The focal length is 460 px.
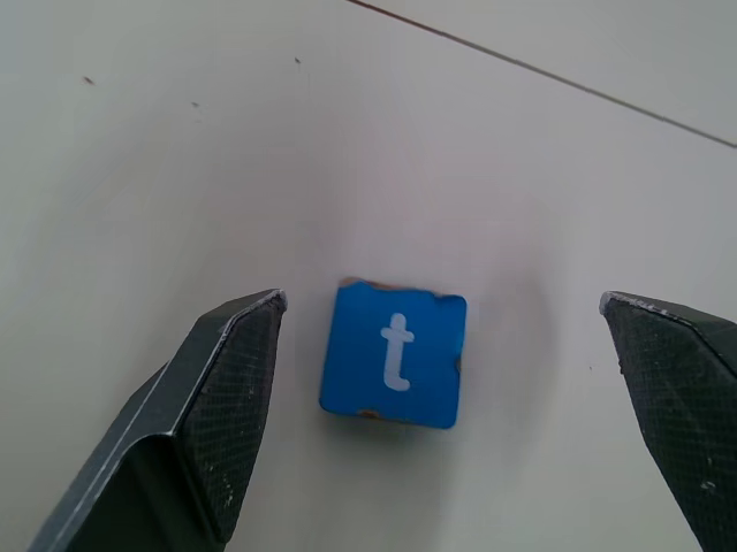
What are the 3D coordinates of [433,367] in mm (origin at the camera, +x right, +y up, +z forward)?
(16, -21, 102)

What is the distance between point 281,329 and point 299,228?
0.03 meters

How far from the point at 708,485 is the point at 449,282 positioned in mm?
66

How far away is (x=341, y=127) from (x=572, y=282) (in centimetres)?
7.8

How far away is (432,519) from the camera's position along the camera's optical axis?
0.331 ft

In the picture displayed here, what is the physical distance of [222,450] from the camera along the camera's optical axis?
0.07m

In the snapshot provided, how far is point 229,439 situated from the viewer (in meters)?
0.07

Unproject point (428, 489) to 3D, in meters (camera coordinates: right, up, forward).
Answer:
(0.015, -0.049, 0.102)

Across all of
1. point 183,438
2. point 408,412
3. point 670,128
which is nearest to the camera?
point 183,438

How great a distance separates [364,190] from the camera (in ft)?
0.40

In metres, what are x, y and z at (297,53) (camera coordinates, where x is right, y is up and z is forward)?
(-0.019, 0.065, 0.132)

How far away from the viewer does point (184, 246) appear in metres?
0.11

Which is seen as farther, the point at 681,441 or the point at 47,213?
the point at 47,213

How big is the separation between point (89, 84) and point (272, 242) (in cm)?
6.4

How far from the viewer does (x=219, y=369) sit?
67mm

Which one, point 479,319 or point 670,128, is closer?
point 479,319

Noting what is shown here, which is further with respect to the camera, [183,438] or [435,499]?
[435,499]

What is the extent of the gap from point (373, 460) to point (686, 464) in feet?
0.19

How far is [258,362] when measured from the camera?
0.08m

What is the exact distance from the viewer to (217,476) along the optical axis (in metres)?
0.06

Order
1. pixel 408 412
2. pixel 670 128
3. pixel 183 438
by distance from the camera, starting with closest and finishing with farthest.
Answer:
pixel 183 438, pixel 408 412, pixel 670 128

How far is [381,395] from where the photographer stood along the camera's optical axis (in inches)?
3.86

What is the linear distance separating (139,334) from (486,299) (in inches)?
3.29
